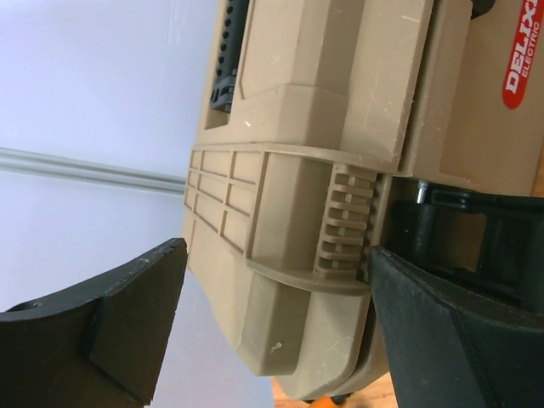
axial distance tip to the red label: 0.14 meters.
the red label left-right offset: Right 0.16 meters.
